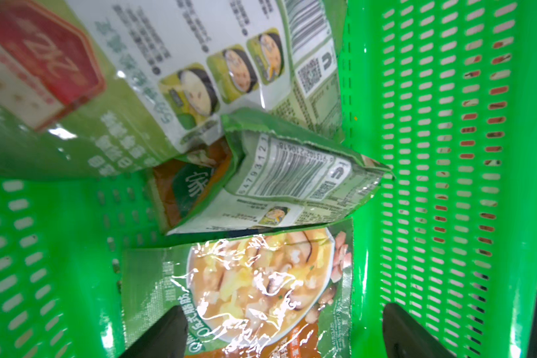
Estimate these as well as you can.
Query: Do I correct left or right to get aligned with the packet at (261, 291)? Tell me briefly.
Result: Easy: left.
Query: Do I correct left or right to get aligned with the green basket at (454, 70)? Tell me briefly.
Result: Easy: right.
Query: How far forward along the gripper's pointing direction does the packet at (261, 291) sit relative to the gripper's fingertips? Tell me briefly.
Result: Around 39 mm forward.
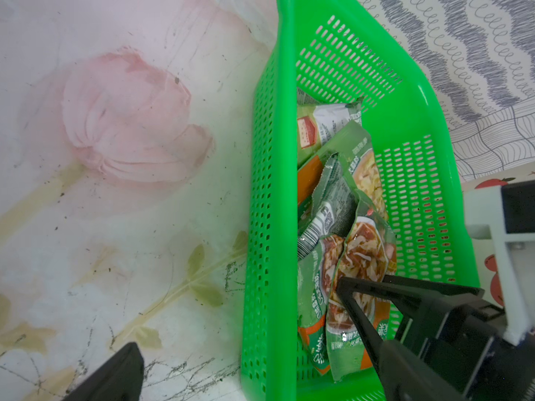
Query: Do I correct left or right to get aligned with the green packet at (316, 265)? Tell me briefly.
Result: Easy: right.
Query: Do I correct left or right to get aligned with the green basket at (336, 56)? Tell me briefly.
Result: Easy: right.
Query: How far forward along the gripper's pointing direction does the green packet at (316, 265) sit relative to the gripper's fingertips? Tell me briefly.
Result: Around 87 mm forward.
